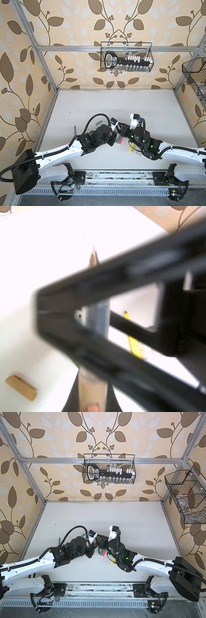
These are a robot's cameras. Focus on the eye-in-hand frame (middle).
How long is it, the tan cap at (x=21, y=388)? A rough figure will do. 2 inches.
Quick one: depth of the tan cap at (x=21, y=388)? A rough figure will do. 8 inches.
